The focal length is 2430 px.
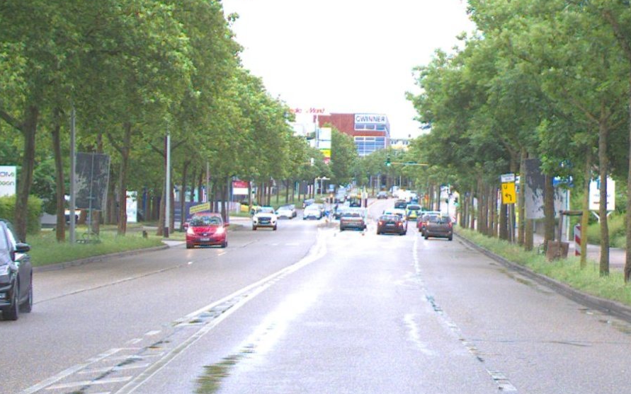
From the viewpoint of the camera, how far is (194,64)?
6483 cm

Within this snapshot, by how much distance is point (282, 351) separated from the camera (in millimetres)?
25964

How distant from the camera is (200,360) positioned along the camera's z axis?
24.4 m

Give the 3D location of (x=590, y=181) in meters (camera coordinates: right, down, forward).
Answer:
(7.86, -0.45, 69.05)

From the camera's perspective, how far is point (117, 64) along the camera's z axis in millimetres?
65254

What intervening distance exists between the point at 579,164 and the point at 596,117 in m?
4.89

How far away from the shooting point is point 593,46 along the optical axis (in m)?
52.0

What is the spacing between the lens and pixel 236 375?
2229 centimetres

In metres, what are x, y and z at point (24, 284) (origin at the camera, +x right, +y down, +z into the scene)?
(-4.08, 1.23, 34.17)

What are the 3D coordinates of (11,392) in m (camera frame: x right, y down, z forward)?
(-2.51, 1.61, 20.06)

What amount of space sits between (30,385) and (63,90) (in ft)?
167

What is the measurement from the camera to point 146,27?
210 feet

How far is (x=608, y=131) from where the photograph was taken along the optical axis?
188 ft

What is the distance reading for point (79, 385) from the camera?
68.5ft

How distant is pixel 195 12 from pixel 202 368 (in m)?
42.8
